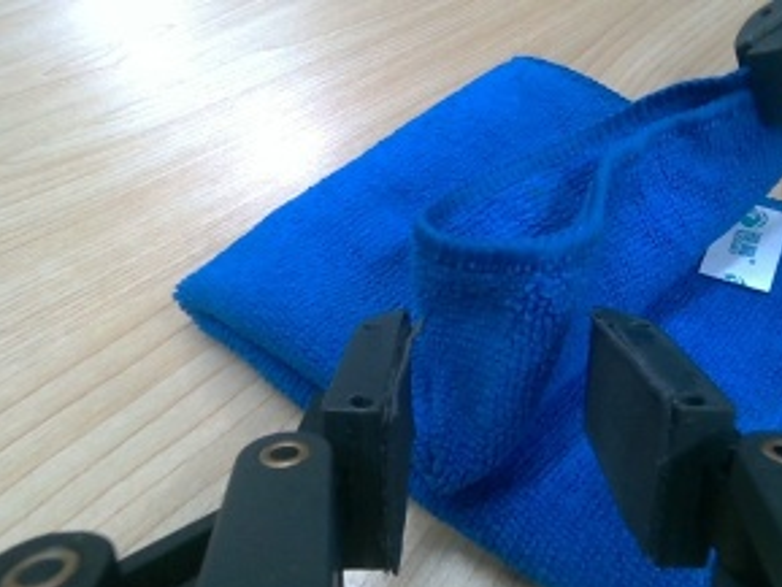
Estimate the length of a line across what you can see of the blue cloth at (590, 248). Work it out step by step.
Real size: about 12.7 cm
Endpoints: (419, 499), (704, 81)
Size in pixels = sqrt((704 - 419)^2 + (499 - 81)^2) = 506 px
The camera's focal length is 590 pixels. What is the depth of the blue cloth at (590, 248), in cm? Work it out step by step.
Distance from the camera = focal length * real size / size in pixels = 590 * 12.7 / 506 = 14.8 cm
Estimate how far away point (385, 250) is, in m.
0.161
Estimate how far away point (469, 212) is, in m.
0.123
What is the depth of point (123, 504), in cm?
13.6
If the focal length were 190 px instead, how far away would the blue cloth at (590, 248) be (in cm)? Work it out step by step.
Distance from the camera = focal length * real size / size in pixels = 190 * 12.7 / 506 = 4.8 cm
